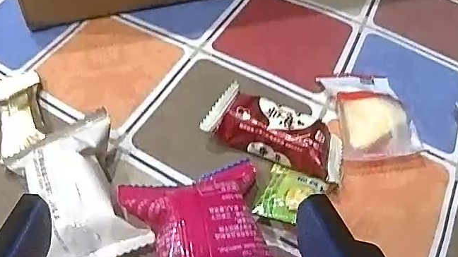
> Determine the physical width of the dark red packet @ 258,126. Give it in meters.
0.025 metres
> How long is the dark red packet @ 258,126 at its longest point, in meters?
0.064 metres
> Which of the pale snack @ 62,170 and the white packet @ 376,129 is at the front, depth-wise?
The pale snack
